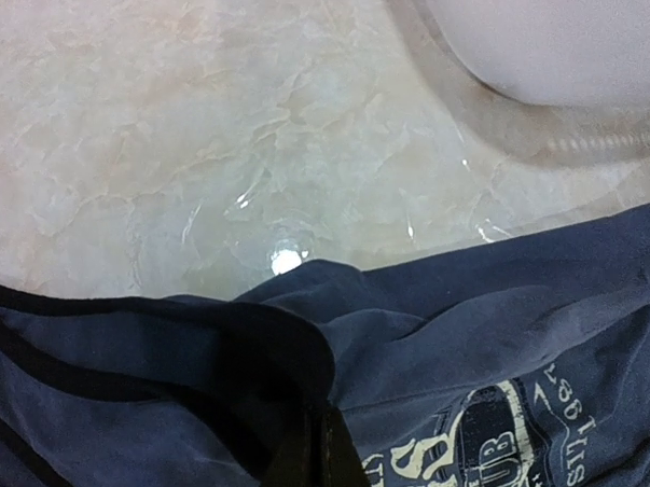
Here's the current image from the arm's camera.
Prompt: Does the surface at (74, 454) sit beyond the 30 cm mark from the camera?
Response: no

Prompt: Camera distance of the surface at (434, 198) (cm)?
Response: 19.7

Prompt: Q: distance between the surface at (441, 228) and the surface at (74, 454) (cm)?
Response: 23.9

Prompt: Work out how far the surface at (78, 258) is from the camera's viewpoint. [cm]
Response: 16.5

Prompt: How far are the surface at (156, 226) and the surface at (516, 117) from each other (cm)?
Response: 23.3

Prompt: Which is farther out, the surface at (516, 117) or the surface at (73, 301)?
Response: surface at (516, 117)

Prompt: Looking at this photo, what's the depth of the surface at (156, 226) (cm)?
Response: 17.4

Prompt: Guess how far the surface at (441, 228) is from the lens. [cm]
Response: 19.4

